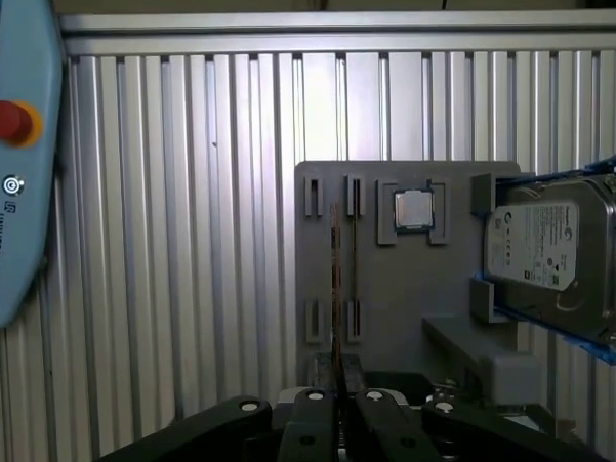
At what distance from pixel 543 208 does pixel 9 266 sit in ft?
1.35

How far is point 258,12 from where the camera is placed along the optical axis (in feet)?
1.22

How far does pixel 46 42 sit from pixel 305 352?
33.8 centimetres

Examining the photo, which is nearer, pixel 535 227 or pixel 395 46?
pixel 535 227

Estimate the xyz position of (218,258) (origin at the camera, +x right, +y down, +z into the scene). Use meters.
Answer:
(-0.081, 0.025, 0.368)

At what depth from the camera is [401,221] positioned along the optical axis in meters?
0.35

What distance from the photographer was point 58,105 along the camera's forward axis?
33.5 centimetres

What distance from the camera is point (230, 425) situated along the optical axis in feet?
0.32

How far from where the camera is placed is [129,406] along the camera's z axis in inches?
14.48

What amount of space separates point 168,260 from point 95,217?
76mm

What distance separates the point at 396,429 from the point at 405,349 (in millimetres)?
287

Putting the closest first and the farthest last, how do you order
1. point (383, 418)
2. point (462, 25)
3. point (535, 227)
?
point (383, 418) → point (535, 227) → point (462, 25)

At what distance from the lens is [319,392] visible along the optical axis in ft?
0.40

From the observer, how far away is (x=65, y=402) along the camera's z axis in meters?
0.37

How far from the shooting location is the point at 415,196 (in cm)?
35.2

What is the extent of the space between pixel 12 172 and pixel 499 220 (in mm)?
399

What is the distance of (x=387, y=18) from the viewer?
366mm

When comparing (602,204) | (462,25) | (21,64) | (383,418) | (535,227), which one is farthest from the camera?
(462,25)

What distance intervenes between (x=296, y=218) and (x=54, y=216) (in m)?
0.22

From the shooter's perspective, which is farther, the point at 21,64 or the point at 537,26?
the point at 537,26

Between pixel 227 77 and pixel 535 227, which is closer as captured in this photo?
pixel 535 227

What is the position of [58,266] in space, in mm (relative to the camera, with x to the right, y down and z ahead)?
(-226, 33, 363)

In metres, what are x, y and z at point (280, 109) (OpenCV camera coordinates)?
(-0.025, -0.110, 0.367)
